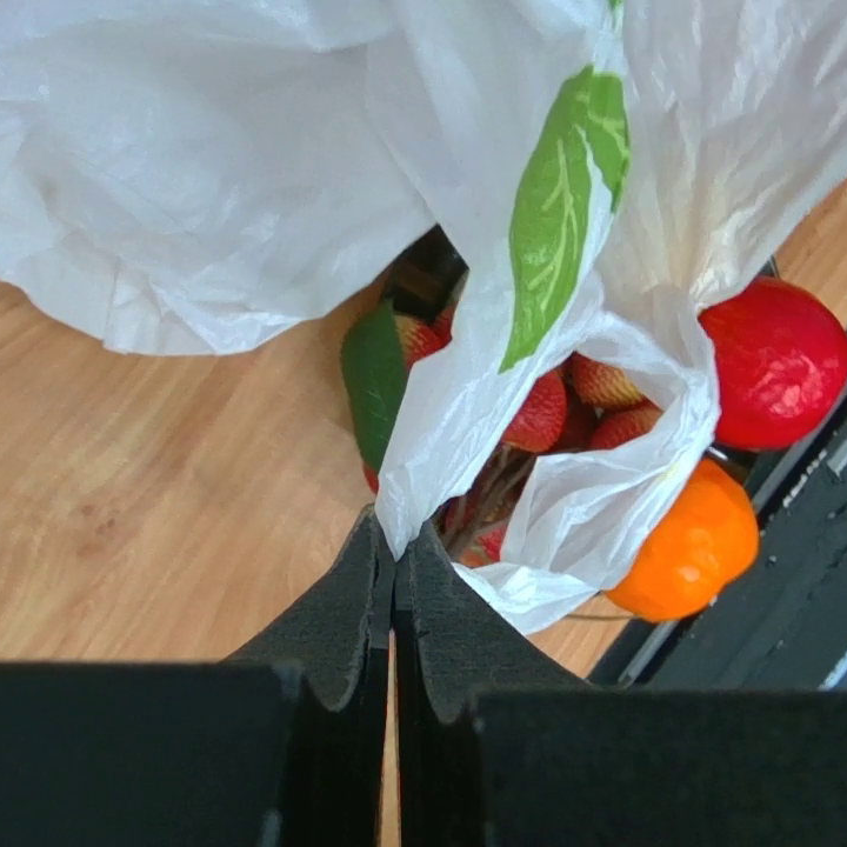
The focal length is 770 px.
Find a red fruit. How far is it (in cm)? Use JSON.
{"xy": [778, 337], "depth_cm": 31.7}
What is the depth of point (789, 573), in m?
0.46
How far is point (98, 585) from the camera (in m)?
0.34
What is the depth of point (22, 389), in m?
0.31
